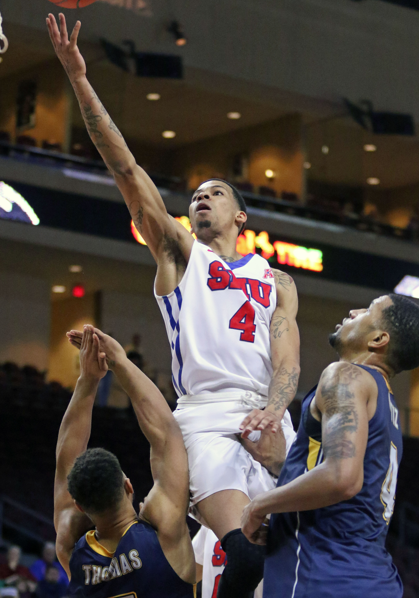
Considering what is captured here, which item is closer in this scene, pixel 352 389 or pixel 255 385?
pixel 352 389

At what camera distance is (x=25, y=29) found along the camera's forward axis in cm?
1767

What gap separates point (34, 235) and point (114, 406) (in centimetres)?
437

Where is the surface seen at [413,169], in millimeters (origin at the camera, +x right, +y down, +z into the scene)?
(5563, -3529, 26098)

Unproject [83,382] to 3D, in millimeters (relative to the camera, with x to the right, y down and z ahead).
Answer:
(-502, 332, 3819)

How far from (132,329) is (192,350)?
18.3 m

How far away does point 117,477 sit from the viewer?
3385mm

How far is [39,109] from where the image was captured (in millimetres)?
20167

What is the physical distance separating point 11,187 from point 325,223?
7.17m

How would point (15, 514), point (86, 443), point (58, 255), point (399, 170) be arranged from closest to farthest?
point (86, 443)
point (15, 514)
point (58, 255)
point (399, 170)

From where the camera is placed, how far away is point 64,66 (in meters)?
4.11

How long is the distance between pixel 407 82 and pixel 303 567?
20506 mm

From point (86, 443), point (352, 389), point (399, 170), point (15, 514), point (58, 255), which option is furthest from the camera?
point (399, 170)

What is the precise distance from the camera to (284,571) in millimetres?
3235

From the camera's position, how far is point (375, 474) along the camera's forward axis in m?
3.20

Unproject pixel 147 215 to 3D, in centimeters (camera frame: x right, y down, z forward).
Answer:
(-26, -36, 405)

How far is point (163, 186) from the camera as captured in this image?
19.4 m

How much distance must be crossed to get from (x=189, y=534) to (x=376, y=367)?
104 cm

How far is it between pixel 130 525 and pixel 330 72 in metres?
19.0

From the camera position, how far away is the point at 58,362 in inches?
856

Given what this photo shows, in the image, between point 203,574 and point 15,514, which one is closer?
point 203,574

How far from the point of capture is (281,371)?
398cm

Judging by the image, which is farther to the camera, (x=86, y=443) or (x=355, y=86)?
(x=355, y=86)
